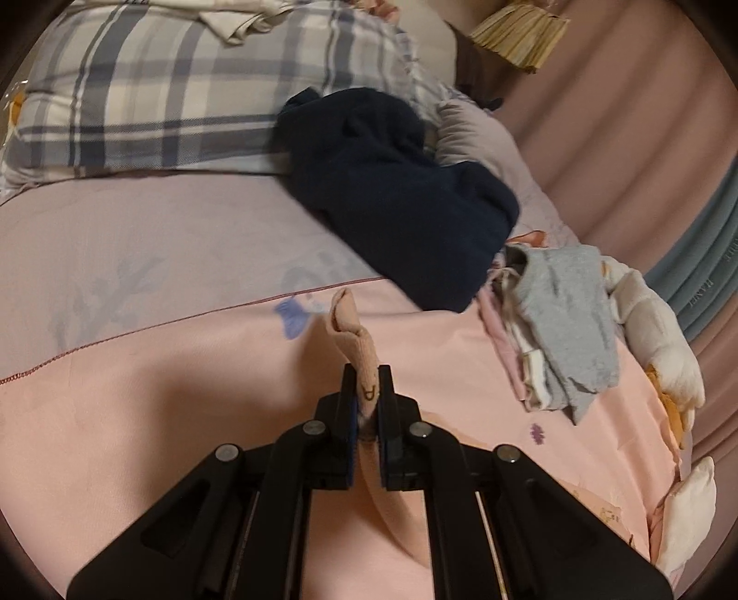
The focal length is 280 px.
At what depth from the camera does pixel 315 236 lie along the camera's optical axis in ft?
0.87

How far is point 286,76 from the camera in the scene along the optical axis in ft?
0.72

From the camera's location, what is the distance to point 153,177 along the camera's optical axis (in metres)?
0.20

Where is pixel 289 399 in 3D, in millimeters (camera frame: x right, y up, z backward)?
(-48, -58, -157)

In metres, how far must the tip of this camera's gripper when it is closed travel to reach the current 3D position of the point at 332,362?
0.06

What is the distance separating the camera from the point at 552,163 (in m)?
0.90

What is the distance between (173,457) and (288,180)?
11.88 inches

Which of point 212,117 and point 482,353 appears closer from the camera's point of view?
point 212,117

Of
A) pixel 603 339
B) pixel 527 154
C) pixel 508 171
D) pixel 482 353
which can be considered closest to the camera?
pixel 482 353

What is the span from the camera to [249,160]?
0.26 metres

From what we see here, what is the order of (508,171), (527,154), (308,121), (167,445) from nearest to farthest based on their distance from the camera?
(167,445) → (308,121) → (508,171) → (527,154)

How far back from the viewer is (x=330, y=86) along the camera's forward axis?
0.26 m

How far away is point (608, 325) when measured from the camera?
13.20 inches

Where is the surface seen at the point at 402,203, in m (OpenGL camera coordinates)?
(0.031, 0.095, -0.262)

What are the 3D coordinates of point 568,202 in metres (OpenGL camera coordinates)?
(0.816, 0.406, -0.904)

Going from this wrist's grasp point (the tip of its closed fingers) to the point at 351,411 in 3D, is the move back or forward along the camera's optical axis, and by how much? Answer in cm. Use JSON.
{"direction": "back", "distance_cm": 4.3}

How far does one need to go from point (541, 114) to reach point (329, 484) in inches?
54.18

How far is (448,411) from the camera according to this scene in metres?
0.21

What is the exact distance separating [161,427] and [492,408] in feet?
0.86

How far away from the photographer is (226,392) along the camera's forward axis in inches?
5.52

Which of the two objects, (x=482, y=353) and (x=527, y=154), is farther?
(x=527, y=154)

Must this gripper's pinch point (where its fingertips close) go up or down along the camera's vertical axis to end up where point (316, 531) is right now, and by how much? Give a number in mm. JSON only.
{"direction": "down", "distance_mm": 89}

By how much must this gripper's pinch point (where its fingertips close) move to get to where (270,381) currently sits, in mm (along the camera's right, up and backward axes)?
(-59, -13, -27)

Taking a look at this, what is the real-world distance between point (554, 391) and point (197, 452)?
0.34 meters

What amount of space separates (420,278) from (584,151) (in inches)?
44.94

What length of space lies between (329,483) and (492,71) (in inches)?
58.75

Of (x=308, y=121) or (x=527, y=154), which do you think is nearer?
(x=308, y=121)
